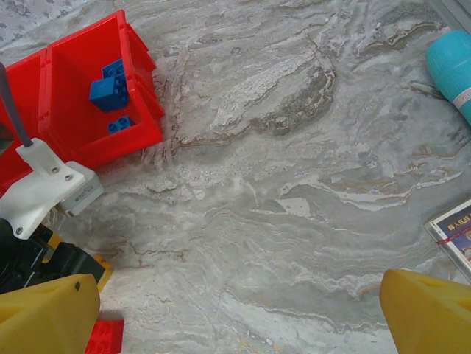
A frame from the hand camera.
Which direction in the picture, left or right, would the blue brick at (x=108, y=92) travel if it were pushed directly away from the gripper?
=> left
For the quickest grab of the cyan cylinder at (x=449, y=54), should the gripper parked at the left or right edge of the picture be used?
=> right
Suppose a hand presses on the camera-view right side of the cyan cylinder at (x=449, y=54) and shoves it sideways; will the cyan cylinder at (x=449, y=54) go away from the gripper or toward the gripper?
=> toward the gripper
